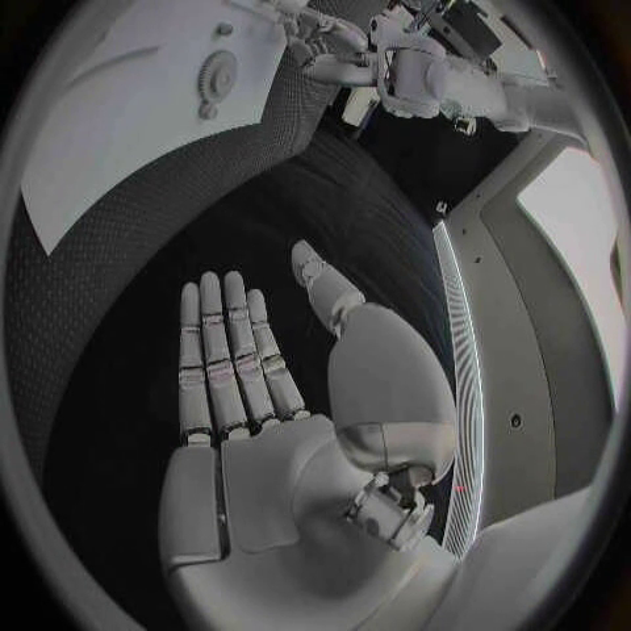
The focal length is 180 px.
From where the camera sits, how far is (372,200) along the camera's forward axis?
58.13 inches

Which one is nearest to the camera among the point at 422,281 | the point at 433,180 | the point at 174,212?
the point at 174,212

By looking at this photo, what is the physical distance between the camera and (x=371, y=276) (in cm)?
108.9

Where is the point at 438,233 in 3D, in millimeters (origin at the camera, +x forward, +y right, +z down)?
(2076, 1855, -955)

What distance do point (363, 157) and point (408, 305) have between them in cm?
169.9

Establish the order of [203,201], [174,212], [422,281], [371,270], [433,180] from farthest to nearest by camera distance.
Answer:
[433,180] → [422,281] → [371,270] → [203,201] → [174,212]

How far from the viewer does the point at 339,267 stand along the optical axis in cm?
98.5

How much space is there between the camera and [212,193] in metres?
0.303

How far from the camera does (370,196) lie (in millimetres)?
1490

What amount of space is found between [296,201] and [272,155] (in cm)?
60.6

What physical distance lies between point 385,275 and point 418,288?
433 millimetres

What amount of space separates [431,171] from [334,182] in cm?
176.8

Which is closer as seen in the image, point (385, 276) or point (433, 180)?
point (385, 276)

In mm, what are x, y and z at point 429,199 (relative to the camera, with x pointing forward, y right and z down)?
(2062, 1754, -1379)

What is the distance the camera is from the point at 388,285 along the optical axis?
1144 mm

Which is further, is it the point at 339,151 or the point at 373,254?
the point at 339,151

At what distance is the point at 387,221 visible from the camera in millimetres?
1464

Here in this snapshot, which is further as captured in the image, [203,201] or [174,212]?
[203,201]

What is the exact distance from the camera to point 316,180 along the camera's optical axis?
1.184 m

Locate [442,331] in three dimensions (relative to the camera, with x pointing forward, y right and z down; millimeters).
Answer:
(1325, 1177, 119)

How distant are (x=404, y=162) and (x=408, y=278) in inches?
65.89

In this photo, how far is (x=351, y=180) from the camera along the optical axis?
4.720 ft

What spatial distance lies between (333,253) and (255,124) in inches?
30.08
